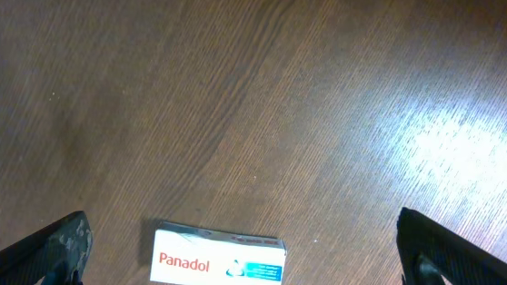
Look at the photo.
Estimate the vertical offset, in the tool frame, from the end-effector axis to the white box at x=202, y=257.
154 mm down.
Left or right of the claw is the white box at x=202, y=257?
left
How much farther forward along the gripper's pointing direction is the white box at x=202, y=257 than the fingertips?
Approx. 120 mm.
